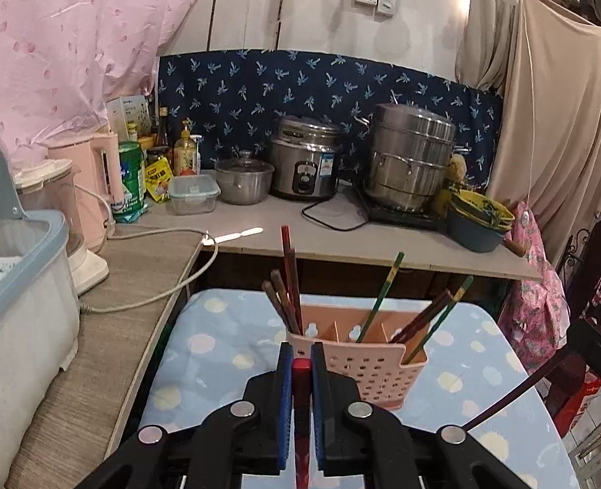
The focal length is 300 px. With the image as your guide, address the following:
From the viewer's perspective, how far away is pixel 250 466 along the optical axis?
60 millimetres

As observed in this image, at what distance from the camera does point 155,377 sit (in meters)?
0.391

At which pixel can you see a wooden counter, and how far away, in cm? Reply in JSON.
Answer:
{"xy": [115, 346], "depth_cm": 34.9}

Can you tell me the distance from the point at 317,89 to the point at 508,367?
1.080 m

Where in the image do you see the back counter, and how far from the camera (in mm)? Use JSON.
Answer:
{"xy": [350, 239], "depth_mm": 790}

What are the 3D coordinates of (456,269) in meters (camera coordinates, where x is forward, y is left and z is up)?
(0.740, -0.423, -0.061)

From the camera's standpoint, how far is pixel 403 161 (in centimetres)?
82.0

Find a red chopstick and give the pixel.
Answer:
(301, 444)

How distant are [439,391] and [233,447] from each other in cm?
46.6

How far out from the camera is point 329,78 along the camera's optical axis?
1.025 m

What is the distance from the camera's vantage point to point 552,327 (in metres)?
0.813

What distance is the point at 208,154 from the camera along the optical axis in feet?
3.966

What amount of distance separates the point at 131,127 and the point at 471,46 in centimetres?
138.6

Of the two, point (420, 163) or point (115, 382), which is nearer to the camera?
point (115, 382)

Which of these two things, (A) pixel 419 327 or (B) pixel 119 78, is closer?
(A) pixel 419 327

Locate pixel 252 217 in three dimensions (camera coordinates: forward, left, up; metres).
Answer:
(0.841, 0.136, 0.078)

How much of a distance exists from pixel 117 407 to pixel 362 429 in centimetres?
34.1

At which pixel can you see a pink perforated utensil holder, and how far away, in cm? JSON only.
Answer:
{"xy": [357, 354], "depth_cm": 31.6}

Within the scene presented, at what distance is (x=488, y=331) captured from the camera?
0.553m

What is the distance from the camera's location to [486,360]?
0.471 meters

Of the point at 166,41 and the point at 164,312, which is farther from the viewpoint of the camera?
the point at 166,41
